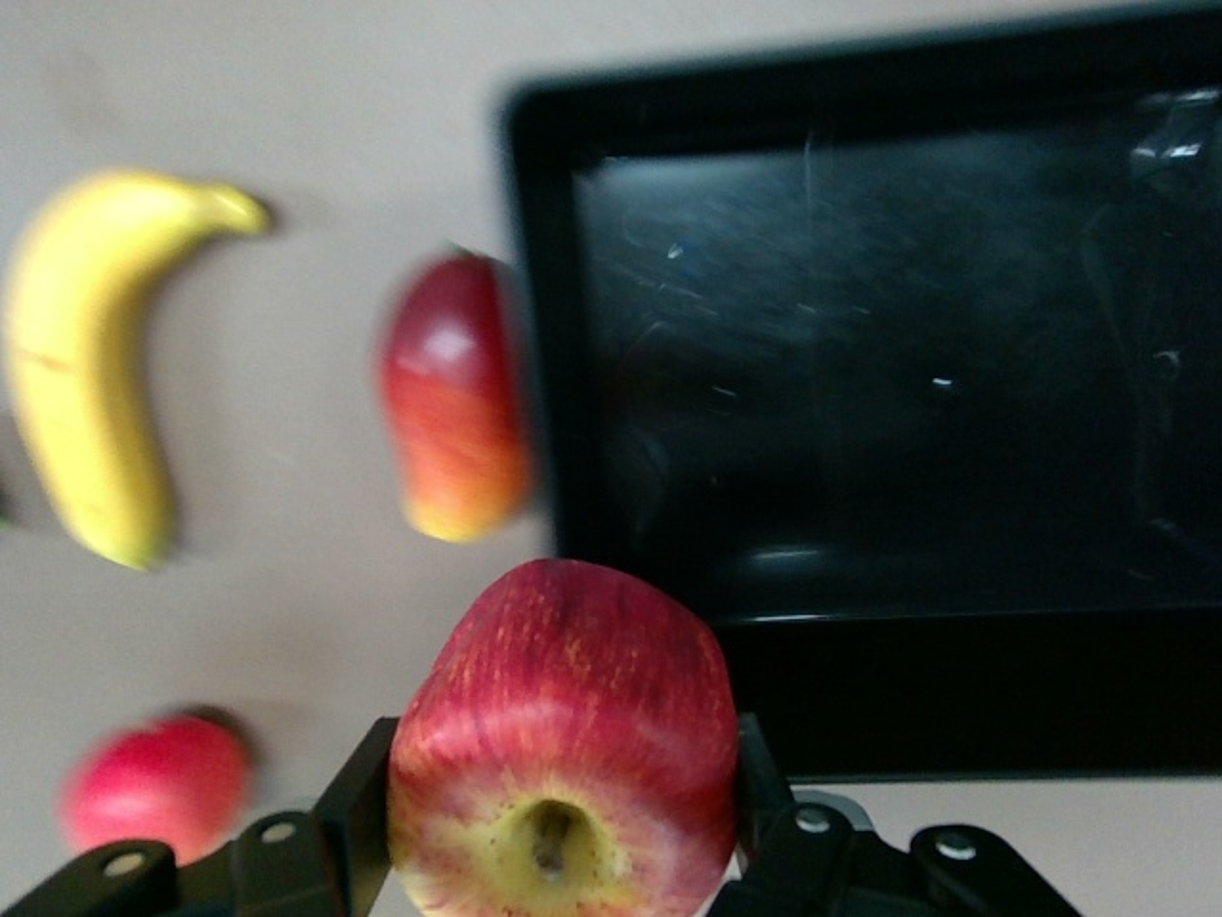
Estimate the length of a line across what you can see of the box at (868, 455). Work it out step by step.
Actual size ≈ 24.8 cm
Edges: (861, 48), (874, 780)
Size in pixels = √((874 − 861)² + (780 − 48)²) = 732 px
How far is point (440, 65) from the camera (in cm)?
29.7
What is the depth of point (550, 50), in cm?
29.2
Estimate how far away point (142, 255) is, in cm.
30.3
